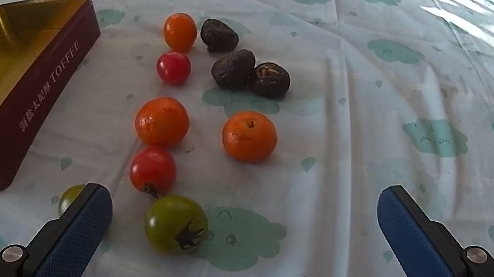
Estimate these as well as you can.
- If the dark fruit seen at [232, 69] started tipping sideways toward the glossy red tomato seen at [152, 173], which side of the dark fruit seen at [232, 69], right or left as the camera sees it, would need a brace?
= left
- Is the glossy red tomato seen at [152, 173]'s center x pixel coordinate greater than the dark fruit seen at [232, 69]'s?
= no
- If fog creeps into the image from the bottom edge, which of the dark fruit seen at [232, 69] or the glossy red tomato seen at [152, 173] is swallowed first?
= the glossy red tomato
